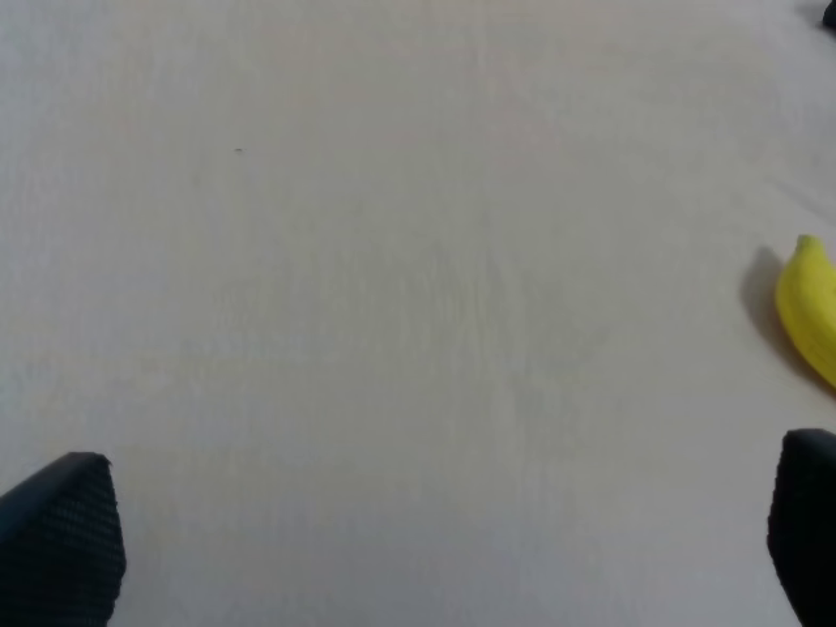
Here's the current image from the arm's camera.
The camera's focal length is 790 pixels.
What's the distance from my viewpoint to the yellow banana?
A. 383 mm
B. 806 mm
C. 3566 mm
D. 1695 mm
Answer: A
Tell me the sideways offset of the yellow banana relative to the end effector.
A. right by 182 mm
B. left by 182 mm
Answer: A
